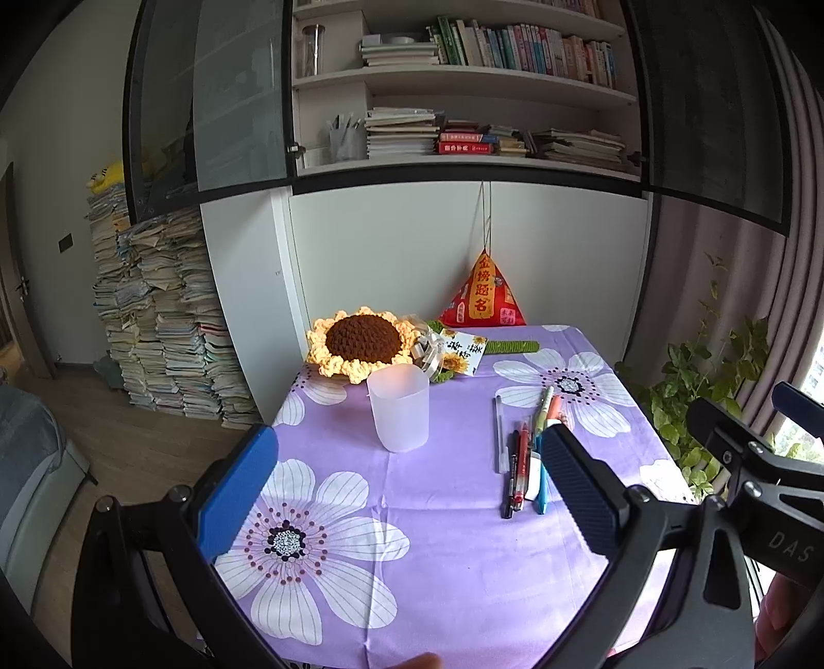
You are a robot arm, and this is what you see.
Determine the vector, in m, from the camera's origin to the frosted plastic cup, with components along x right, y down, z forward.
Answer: (-0.010, 0.077, 0.357)
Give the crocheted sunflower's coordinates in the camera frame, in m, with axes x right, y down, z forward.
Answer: (-0.095, 0.015, 0.517)
